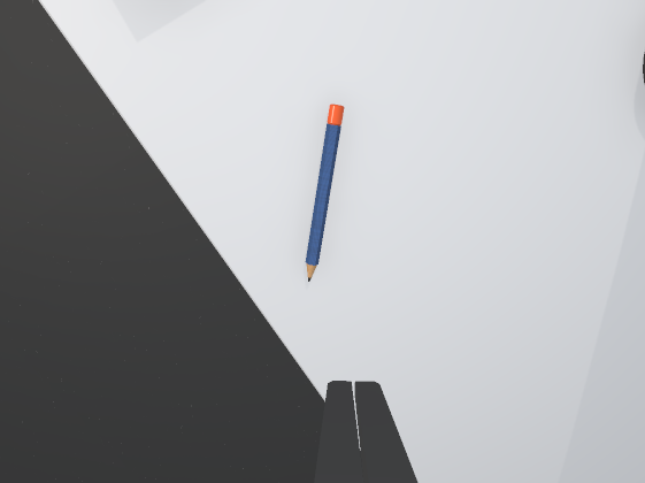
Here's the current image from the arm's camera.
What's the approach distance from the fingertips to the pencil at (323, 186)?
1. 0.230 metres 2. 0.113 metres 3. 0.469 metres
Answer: 1
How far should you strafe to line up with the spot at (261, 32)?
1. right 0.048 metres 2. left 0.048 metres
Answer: 2
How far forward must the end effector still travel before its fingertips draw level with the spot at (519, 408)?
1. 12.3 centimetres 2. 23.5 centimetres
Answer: 2
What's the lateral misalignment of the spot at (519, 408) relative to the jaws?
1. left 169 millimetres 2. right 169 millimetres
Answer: 2
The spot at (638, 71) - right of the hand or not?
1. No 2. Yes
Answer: 2
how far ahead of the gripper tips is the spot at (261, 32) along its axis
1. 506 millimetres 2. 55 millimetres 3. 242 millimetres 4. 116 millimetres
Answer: 3
